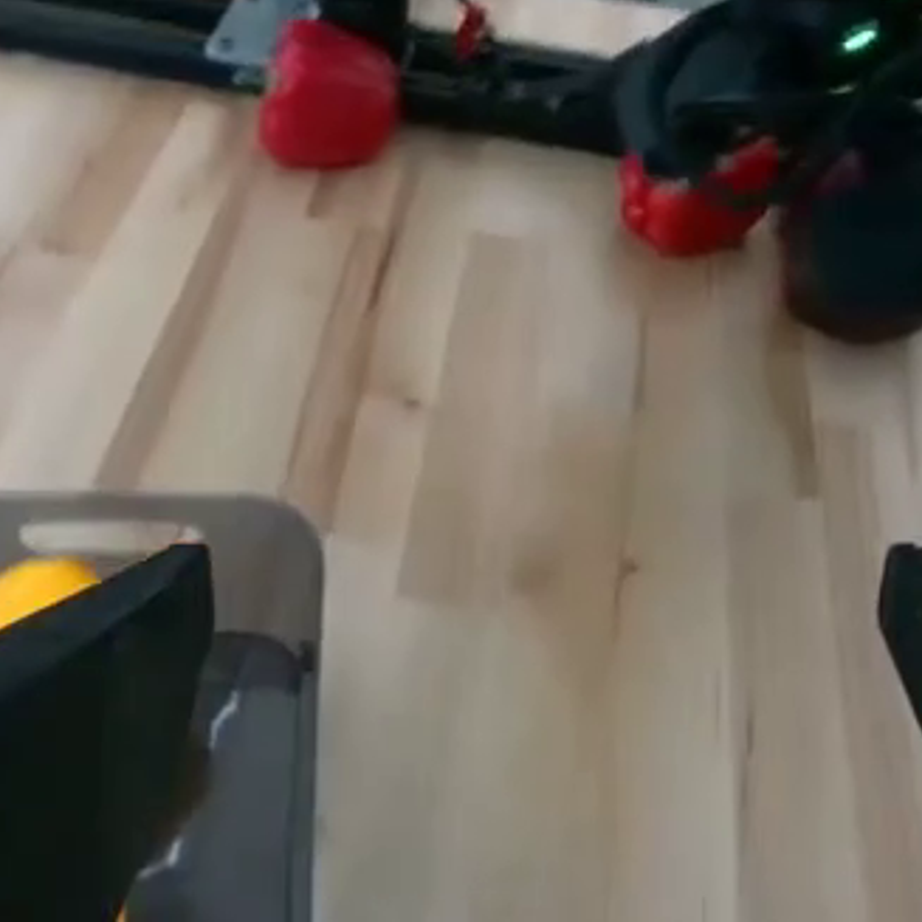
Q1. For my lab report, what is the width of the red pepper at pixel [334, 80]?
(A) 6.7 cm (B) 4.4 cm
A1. (A)

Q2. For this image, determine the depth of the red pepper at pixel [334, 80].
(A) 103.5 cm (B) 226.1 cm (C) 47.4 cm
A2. (C)

